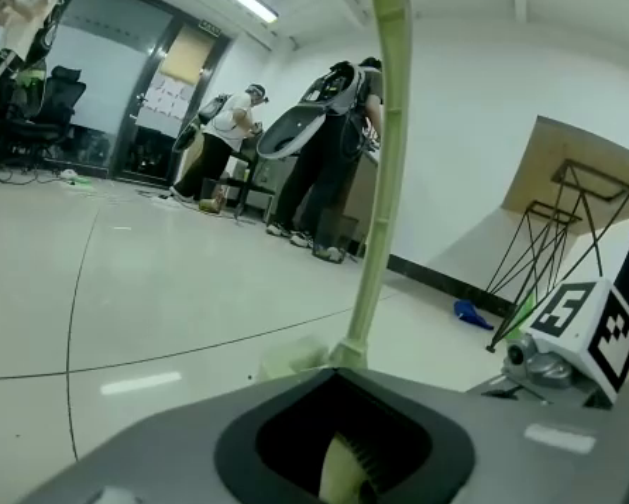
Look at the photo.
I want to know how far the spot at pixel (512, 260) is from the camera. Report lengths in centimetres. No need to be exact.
109cm
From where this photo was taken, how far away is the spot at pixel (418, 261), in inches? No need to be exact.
59in
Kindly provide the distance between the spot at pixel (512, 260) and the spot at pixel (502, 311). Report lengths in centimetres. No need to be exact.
35cm
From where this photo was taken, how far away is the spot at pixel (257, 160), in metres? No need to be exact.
2.06m
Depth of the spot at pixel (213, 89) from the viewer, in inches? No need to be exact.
99in
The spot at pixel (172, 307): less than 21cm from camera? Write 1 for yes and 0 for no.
0
